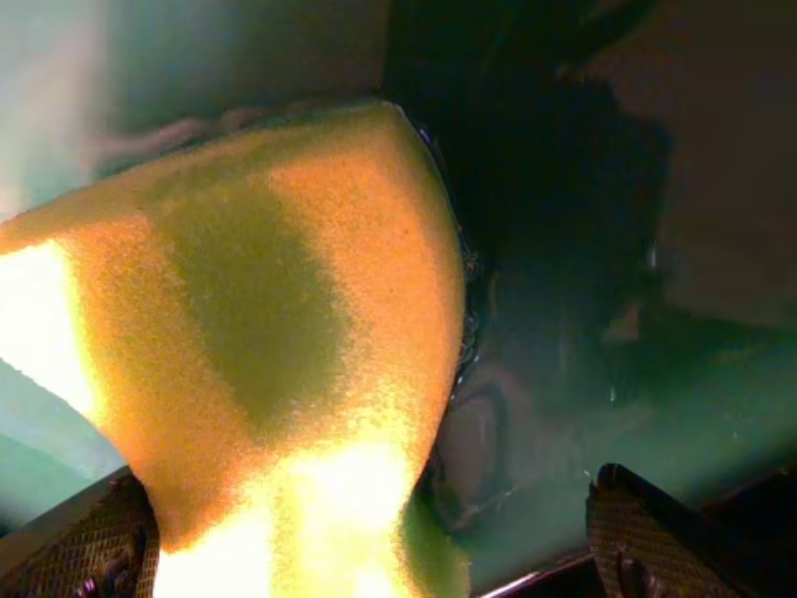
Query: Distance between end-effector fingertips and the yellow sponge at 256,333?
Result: The fingertips are 3.8 cm from the yellow sponge at 256,333.
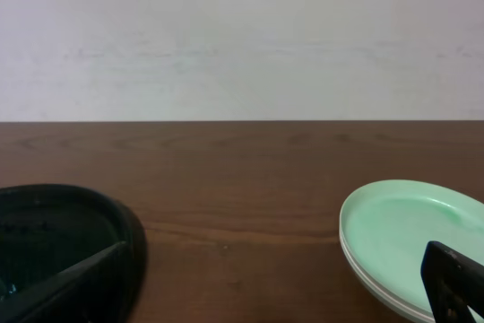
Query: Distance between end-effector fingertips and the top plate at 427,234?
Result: The fingertips are 28.7 cm from the top plate at 427,234.
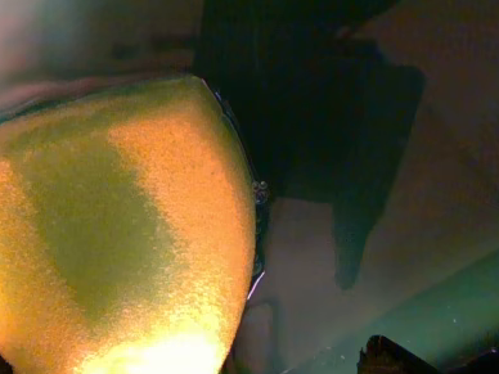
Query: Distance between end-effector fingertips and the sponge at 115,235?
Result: The fingertips are 3.7 cm from the sponge at 115,235.
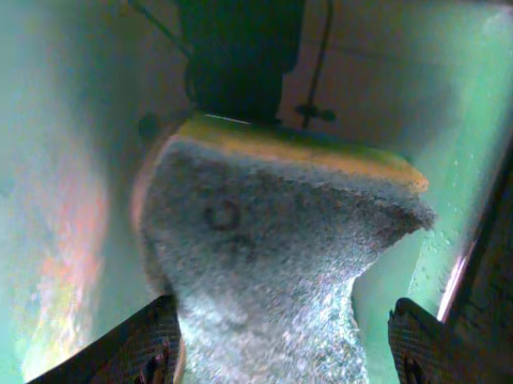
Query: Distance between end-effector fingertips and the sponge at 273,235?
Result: The fingertips are 3.0 cm from the sponge at 273,235.
